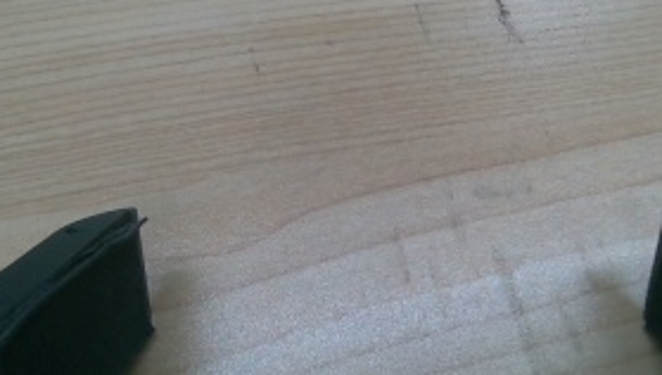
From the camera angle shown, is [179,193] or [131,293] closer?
[131,293]

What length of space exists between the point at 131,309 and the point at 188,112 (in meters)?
0.054

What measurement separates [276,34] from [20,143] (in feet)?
0.211

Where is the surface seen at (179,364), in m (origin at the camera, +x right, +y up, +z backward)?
(-0.028, -0.033, -0.094)

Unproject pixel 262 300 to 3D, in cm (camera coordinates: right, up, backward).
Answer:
(-1.3, -2.2, -9.9)

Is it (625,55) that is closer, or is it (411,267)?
(411,267)

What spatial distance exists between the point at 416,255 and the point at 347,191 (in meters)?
0.020

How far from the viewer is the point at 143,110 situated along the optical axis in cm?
12.0

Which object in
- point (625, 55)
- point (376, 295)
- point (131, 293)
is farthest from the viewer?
point (625, 55)

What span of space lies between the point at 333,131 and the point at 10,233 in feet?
0.233

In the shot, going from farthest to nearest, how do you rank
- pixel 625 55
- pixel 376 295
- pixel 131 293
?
pixel 625 55
pixel 376 295
pixel 131 293

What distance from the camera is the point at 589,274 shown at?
10.0cm

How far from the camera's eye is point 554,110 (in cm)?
11.8

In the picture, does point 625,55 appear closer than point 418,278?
No

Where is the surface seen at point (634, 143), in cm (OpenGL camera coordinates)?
(6.8, 1.0, -11.3)

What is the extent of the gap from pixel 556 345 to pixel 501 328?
0.034 ft

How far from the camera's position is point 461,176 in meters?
0.111

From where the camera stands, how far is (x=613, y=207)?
10.7 centimetres

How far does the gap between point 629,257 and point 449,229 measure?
1.43 inches

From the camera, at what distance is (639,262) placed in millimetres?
101

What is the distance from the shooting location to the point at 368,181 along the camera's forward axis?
0.110m

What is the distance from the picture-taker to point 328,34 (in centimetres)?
12.9

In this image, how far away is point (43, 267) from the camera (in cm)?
6.5
